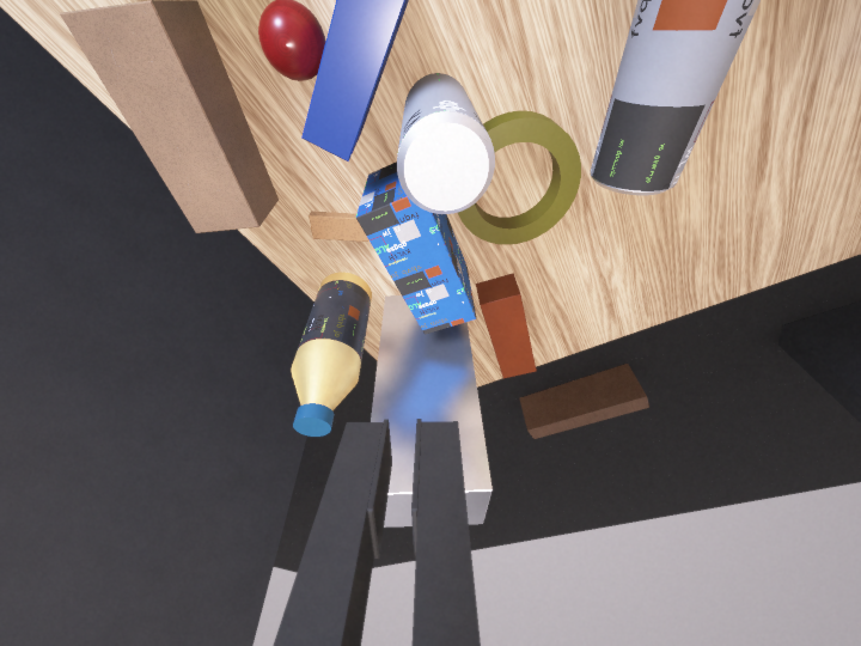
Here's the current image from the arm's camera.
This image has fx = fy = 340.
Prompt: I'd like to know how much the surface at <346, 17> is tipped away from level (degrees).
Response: 0

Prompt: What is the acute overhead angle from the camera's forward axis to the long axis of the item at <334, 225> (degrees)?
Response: 85

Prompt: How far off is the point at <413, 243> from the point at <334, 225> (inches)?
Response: 4

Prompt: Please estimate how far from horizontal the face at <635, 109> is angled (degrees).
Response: 53

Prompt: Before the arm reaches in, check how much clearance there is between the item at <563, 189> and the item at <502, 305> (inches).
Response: 2

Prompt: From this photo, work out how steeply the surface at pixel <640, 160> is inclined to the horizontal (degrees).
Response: 28

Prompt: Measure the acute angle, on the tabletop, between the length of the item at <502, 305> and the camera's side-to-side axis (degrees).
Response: 71

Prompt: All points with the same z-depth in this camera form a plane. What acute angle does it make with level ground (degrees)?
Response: 43

